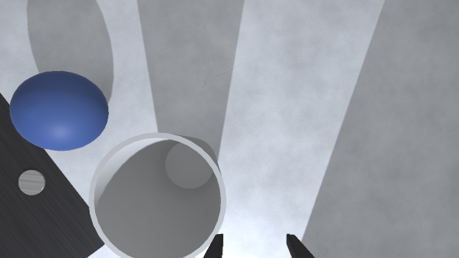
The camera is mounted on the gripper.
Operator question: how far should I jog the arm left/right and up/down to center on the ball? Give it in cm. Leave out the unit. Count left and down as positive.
+13.7, -6.5

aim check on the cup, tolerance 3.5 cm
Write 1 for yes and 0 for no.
0

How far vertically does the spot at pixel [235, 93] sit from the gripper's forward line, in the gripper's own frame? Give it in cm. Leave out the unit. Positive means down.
-8.3

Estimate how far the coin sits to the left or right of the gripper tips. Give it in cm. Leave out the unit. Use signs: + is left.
+21.0

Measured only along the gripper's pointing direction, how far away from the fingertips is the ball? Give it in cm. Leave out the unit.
5.4

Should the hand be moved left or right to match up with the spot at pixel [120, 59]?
left

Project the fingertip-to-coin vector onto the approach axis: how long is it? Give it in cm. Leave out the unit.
11.1

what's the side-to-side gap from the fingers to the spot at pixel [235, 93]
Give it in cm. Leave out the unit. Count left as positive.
+1.0

